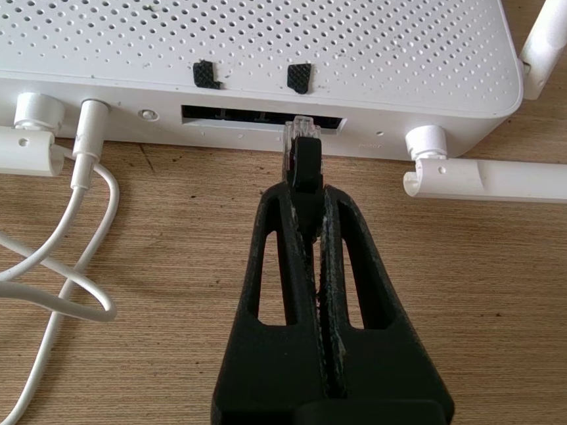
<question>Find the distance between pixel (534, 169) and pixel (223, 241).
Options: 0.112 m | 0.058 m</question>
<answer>0.112 m</answer>
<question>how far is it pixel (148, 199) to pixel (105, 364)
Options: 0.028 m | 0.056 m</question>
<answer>0.056 m</answer>
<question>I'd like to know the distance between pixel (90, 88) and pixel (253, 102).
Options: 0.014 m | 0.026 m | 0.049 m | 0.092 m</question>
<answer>0.049 m</answer>
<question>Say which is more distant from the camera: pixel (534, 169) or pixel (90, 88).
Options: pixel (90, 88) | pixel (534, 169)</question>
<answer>pixel (534, 169)</answer>
